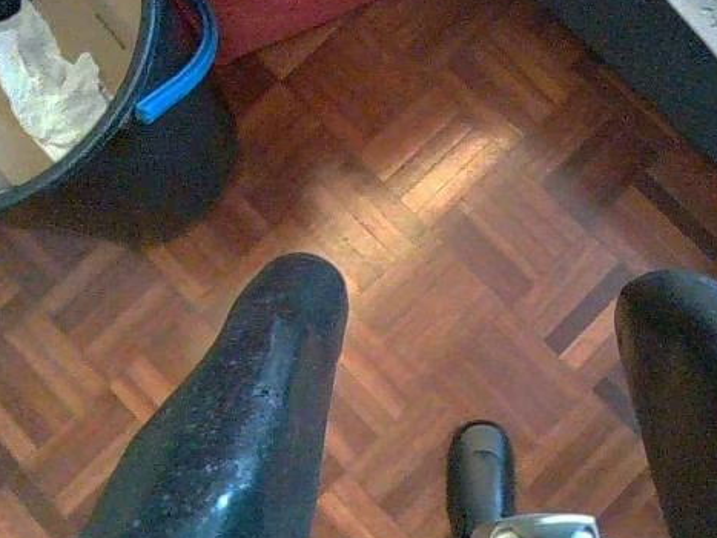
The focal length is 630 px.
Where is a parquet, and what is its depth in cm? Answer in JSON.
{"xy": [441, 145], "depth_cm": 70.8}
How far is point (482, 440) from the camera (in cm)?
63.7
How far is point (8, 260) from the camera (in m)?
0.707
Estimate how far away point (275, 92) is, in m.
0.723
